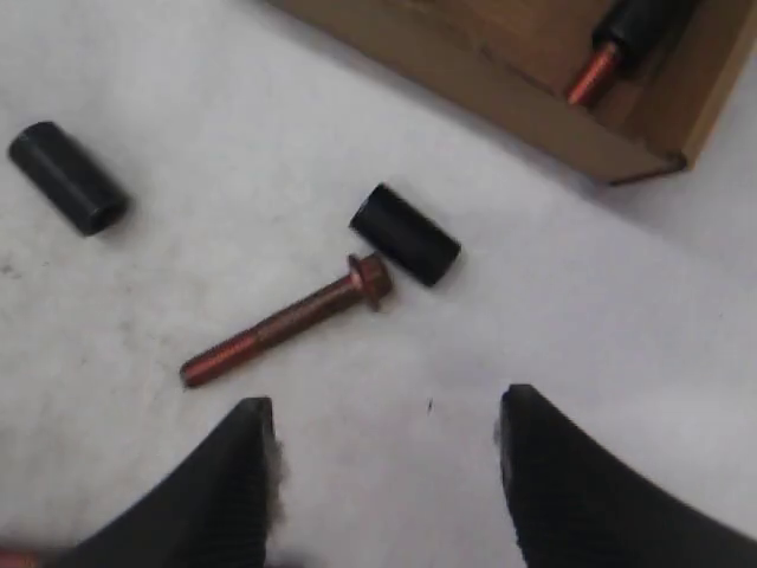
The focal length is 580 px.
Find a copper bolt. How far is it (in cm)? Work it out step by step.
Position in the image: (367, 283)
Endpoints: (209, 383), (386, 267)
Size in the image = sqrt((386 - 209)^2 + (383 - 267)^2) = 212 px
Physical size ≈ 7.0 cm
Distance = focal length * physical size / size in the image = 580 * 7.0 / 212 = 19.2 cm
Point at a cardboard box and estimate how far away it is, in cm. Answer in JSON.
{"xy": [487, 76], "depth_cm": 16.0}
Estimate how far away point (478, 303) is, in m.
0.193
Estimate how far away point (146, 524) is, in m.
0.076
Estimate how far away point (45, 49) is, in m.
0.186
